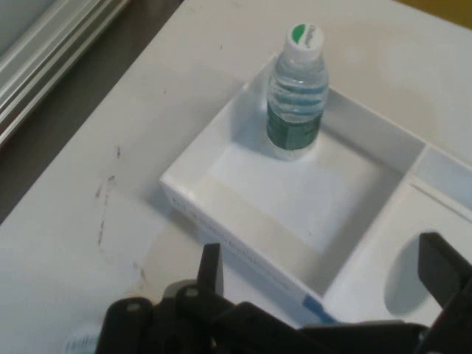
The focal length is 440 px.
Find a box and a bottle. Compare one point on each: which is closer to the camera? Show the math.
Box: at (222, 193), depth ≈ 51.9 cm
Bottle: at (296, 91), depth ≈ 42.4 cm
Comparison: 42.4 < 51.9
Closer to the camera: bottle
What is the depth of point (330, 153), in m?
0.537
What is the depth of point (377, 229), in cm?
42.0
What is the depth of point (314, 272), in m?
0.479
